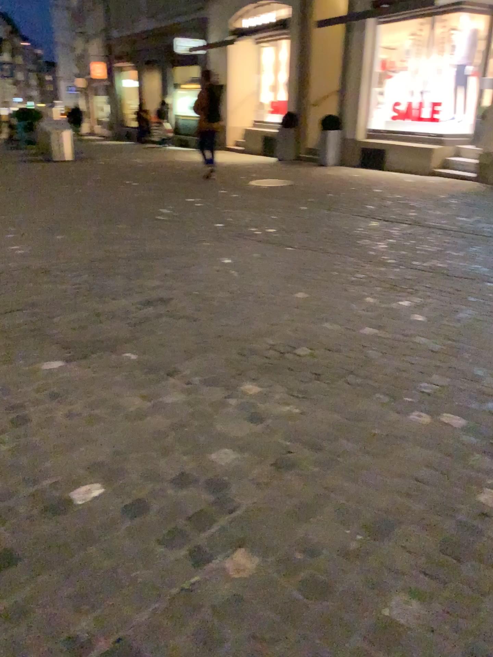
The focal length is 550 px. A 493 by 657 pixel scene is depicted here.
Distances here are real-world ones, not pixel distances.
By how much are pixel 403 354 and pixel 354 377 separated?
0.39m

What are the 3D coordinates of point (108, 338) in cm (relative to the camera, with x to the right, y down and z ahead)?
(-77, 10, 305)

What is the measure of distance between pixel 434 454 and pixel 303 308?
5.17ft

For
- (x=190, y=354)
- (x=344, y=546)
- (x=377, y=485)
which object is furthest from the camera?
(x=190, y=354)

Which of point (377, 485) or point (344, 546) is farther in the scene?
point (377, 485)

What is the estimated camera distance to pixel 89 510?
5.85 feet

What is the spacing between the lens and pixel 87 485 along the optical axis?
190 cm

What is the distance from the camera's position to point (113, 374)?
2.66m

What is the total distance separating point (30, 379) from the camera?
264 centimetres

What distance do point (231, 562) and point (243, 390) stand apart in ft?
3.30

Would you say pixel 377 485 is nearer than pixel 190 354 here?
Yes

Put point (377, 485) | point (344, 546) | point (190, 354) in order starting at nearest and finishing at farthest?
point (344, 546), point (377, 485), point (190, 354)

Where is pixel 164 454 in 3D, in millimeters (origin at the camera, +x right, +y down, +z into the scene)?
(-307, 504, 2066)

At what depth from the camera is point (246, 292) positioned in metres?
3.75

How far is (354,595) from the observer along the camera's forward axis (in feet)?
4.83

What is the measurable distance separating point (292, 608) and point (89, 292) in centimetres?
278

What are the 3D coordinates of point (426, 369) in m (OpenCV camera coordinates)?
(0.89, 0.24, 2.70)

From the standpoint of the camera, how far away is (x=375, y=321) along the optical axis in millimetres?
3279

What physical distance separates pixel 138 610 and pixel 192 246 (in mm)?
3745

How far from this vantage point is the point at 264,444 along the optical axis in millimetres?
2119

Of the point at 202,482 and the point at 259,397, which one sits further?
the point at 259,397

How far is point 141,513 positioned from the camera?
1769mm

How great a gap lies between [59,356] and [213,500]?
55.6 inches
